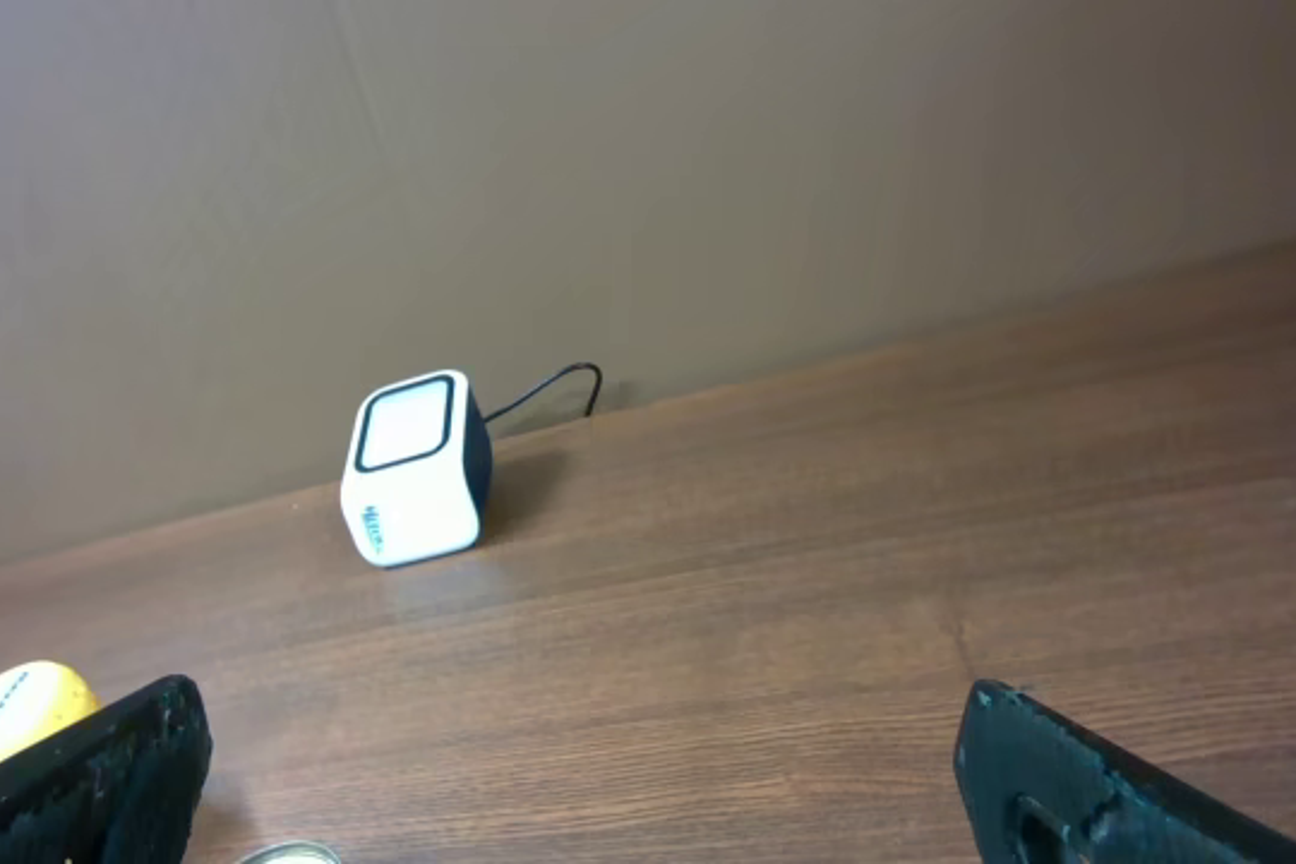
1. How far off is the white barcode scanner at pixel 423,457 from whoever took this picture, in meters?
0.512 m
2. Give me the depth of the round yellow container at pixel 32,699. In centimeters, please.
33.7 cm
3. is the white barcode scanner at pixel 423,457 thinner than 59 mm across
No
